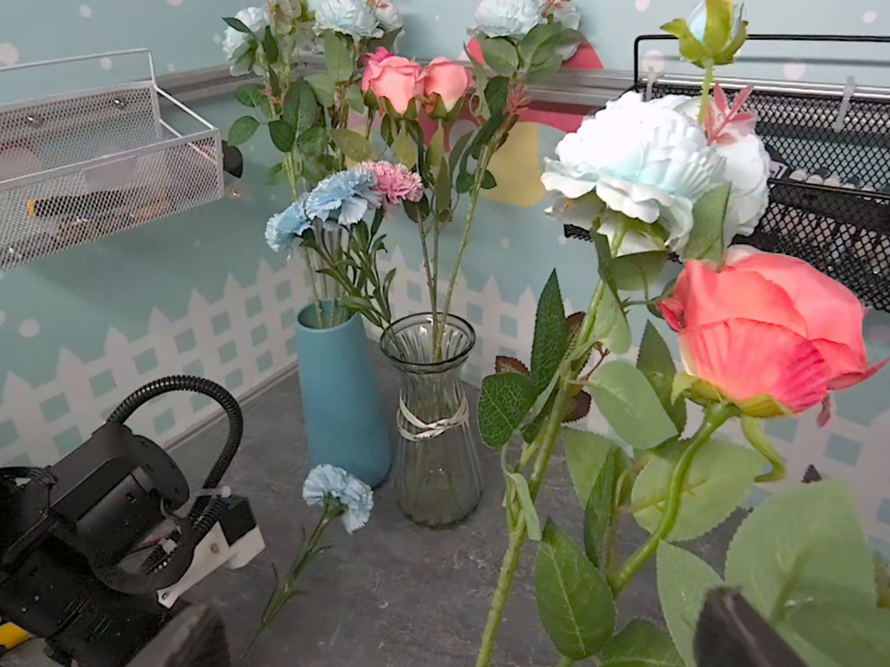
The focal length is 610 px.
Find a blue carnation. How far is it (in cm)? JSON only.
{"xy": [339, 495], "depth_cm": 64.8}
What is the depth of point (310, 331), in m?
0.645
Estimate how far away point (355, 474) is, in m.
0.728
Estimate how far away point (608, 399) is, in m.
0.247
